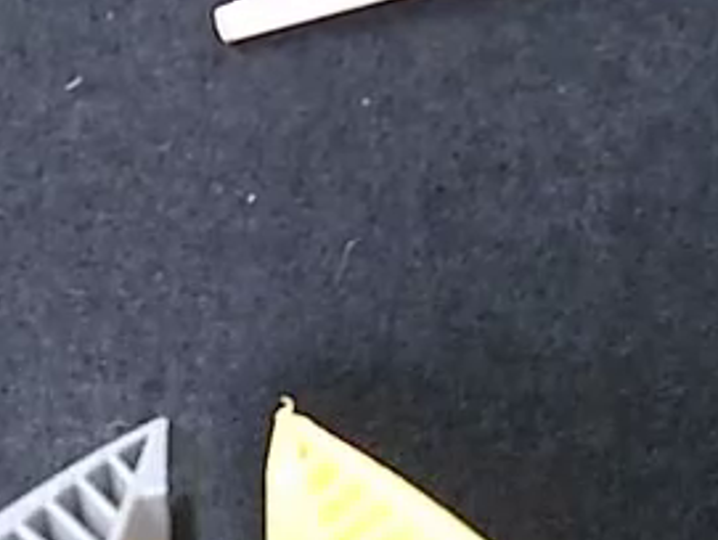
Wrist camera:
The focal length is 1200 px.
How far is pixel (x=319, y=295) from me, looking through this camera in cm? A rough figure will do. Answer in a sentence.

Pixel (x=319, y=295) sits about 13 cm away.

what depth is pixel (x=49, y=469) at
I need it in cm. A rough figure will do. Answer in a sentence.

That's 14 cm.

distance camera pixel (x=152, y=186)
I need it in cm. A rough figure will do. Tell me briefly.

Somewhere near 14 cm.

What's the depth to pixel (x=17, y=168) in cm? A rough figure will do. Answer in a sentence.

It's roughly 14 cm from the lens.

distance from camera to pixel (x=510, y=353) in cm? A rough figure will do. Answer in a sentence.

I'd say 13 cm.

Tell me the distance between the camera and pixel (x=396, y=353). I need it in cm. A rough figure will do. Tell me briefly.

Approximately 13 cm.

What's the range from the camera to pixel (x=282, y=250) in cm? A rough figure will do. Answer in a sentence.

Its depth is about 13 cm.

